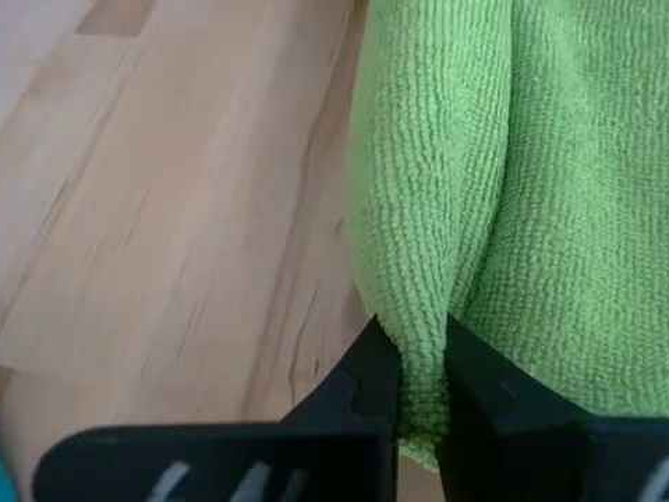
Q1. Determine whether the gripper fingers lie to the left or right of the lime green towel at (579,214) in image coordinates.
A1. left

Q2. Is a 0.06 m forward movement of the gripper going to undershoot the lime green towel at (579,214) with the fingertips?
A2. nope

